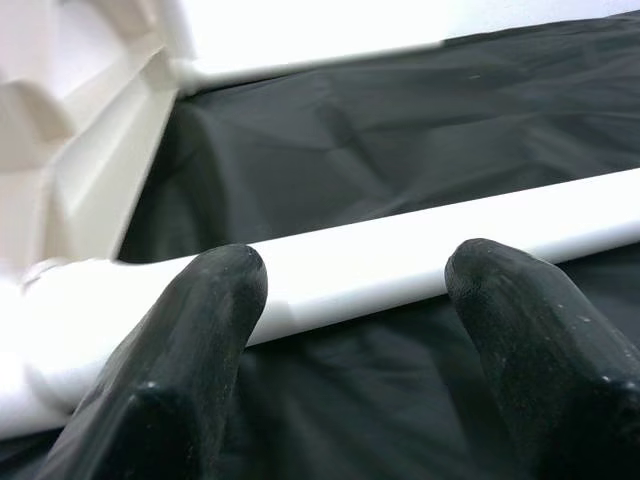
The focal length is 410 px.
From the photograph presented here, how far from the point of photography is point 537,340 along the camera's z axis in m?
0.06

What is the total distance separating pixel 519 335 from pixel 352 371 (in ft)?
0.31

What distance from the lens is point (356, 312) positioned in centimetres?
14.8

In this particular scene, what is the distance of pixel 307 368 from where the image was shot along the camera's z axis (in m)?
0.16

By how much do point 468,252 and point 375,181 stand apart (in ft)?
0.69

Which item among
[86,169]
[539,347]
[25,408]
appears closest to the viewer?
[539,347]

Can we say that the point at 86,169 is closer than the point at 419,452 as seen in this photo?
No

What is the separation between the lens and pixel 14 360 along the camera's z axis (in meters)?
0.12

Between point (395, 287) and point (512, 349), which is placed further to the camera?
point (395, 287)

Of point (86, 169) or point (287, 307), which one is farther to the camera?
point (86, 169)

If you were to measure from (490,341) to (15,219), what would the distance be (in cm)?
15.1

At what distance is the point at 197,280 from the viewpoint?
7.3 centimetres

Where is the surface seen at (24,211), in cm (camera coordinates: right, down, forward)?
(-10.6, -0.9, 14.3)

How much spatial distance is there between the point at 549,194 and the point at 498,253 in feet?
0.32

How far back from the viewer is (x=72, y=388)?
0.399 ft

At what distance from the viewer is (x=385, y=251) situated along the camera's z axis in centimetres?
14.3

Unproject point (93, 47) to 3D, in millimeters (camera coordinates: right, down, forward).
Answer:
(-152, -126, 269)

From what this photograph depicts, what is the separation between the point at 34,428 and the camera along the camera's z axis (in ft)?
0.41

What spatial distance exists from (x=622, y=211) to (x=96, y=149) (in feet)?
0.86

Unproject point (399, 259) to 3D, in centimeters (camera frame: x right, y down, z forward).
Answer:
(2.7, 0.8, 14.3)

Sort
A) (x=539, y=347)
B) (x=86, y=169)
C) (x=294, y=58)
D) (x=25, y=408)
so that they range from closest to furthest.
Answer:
(x=539, y=347)
(x=25, y=408)
(x=86, y=169)
(x=294, y=58)

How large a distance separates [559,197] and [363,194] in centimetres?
13.8

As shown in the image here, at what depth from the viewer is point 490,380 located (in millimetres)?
80
